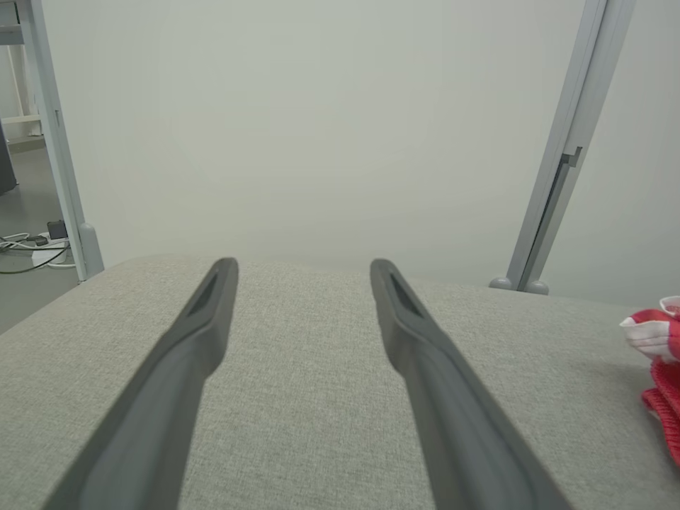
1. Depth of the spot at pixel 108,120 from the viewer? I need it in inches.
Somewhere near 27 in.
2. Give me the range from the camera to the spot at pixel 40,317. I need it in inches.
I'd estimate 13 in.
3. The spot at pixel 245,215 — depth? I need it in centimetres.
Roughly 73 cm from the viewpoint.
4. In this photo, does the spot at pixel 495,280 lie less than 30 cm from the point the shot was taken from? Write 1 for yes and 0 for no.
0
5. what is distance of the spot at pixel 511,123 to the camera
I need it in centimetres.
About 59 cm.
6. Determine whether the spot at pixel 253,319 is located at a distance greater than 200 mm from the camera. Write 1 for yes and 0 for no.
1
